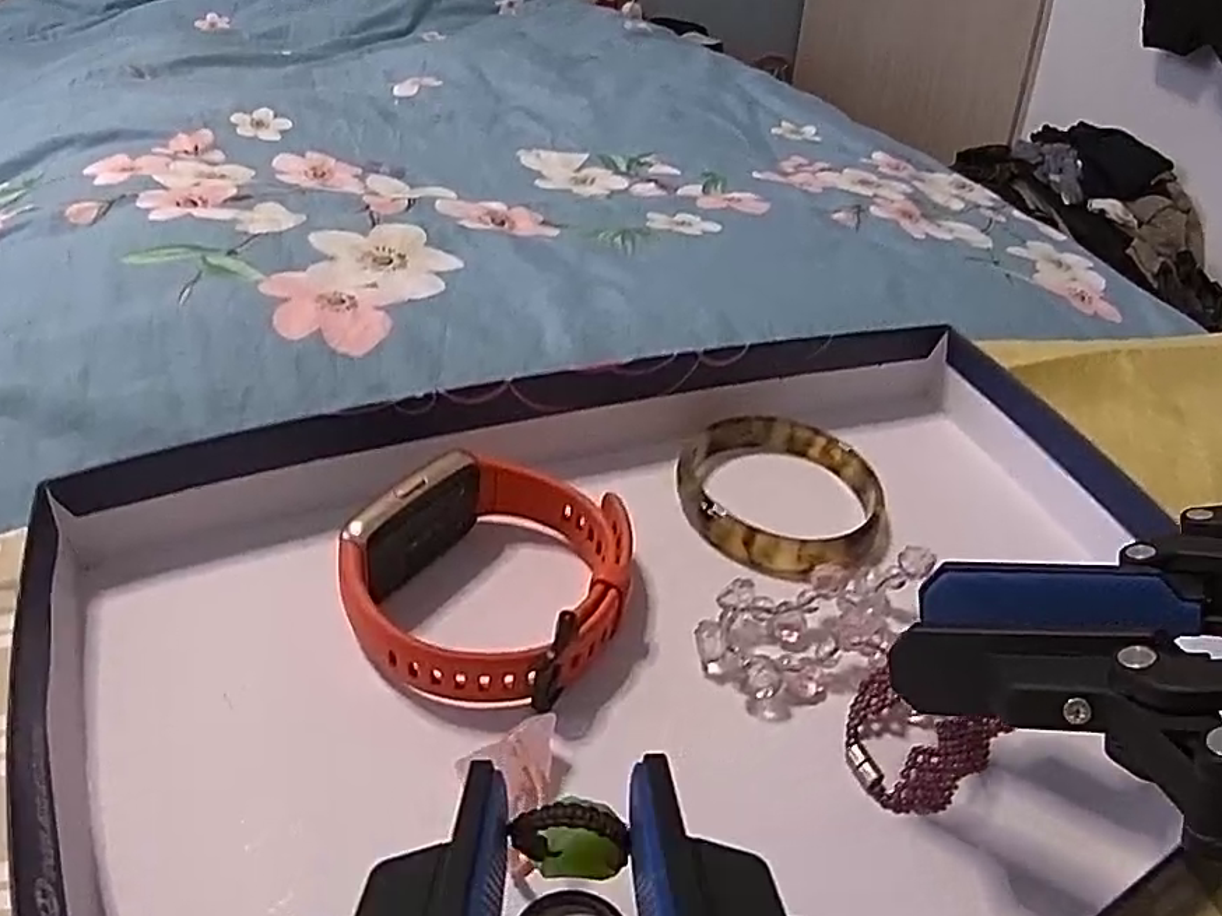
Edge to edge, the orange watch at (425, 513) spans six centimetres.
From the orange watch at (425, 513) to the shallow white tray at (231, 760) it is seven centimetres.
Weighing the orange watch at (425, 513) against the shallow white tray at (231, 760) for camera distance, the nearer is the shallow white tray.
